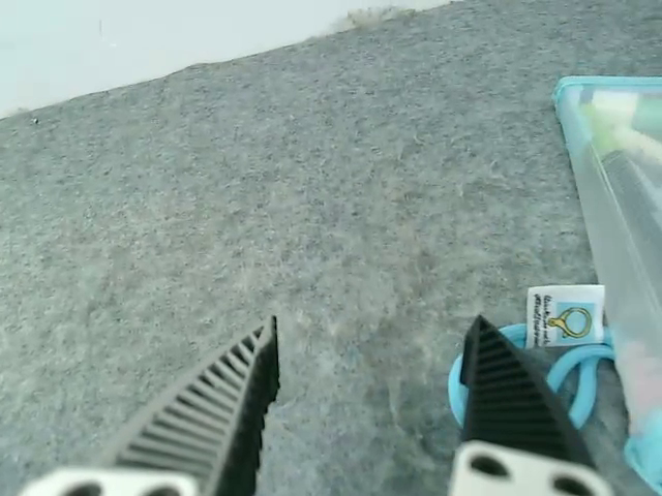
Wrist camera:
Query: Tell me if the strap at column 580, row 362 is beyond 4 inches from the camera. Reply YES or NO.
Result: YES
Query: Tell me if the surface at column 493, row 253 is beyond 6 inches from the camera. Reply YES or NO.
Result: YES
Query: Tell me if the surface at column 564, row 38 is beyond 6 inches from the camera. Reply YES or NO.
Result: YES
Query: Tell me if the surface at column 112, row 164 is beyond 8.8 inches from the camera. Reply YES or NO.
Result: YES
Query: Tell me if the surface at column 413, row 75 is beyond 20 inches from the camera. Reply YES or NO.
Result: NO
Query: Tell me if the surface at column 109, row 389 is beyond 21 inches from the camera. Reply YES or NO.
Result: NO
